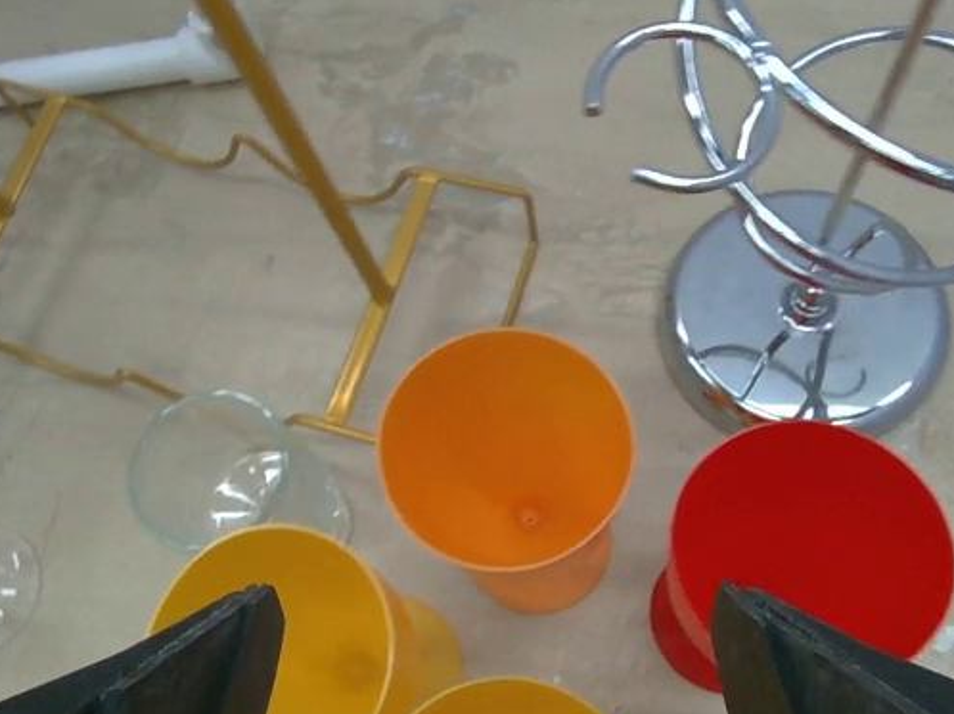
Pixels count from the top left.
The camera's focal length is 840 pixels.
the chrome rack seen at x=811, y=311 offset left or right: Right 15.5 centimetres.
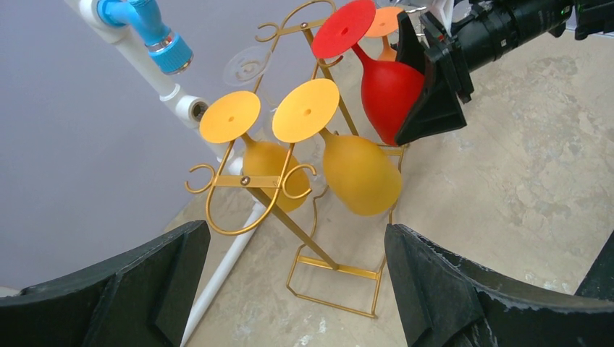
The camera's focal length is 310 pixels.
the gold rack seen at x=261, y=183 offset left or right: Left 3.8 centimetres.
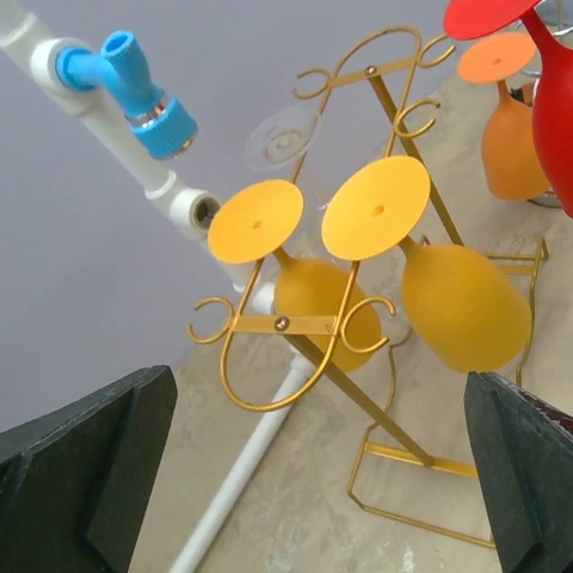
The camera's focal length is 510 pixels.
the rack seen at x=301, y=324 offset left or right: Left 1.7 centimetres.
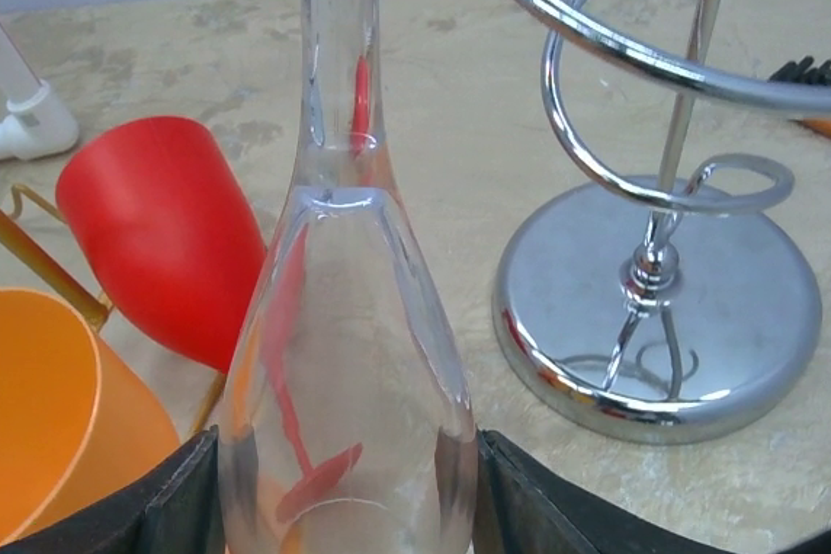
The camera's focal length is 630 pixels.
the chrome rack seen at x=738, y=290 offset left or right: Right 17.6 centimetres.
